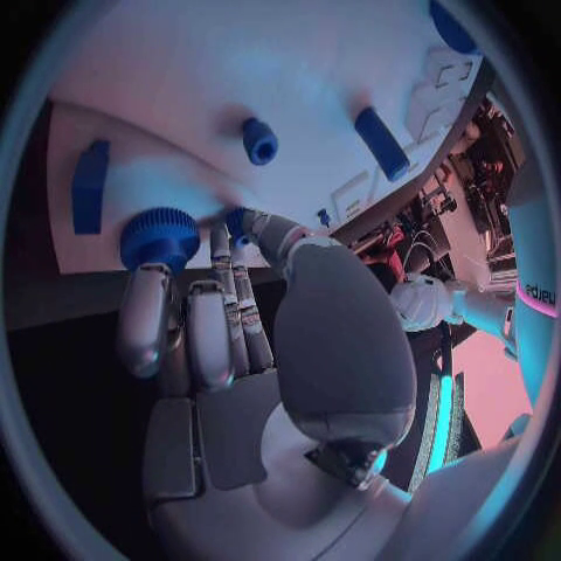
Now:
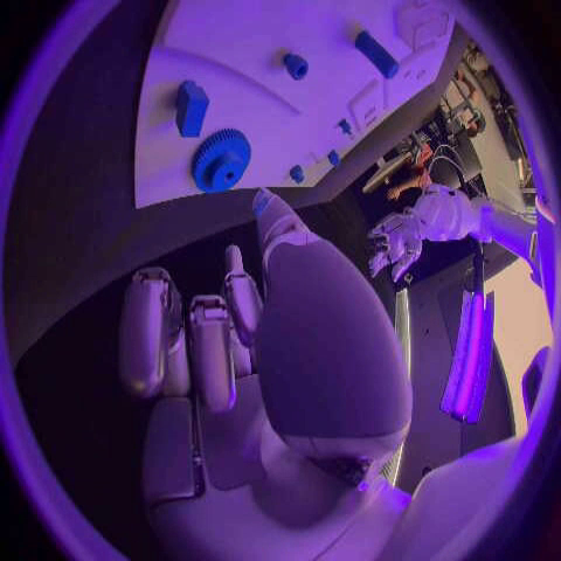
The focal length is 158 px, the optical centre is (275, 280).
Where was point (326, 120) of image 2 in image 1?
[302, 210]
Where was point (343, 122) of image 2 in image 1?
[322, 212]
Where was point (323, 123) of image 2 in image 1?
[297, 212]
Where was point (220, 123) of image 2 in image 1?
[150, 202]
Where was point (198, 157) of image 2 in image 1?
[125, 237]
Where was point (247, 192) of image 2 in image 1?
[200, 272]
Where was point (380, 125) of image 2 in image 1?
[360, 215]
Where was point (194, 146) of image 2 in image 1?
[119, 225]
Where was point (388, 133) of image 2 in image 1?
[367, 222]
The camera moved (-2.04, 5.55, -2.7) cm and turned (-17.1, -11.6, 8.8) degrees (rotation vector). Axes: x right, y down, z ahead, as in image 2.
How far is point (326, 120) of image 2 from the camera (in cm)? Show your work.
Same point in image 1: (302, 210)
Lens distortion: too large to triangulate
Depth by eye ≈ 17.0 cm
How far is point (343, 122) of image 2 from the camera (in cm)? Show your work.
Same point in image 1: (322, 212)
Lens distortion: too large to triangulate
Depth by eye ≈ 18.5 cm
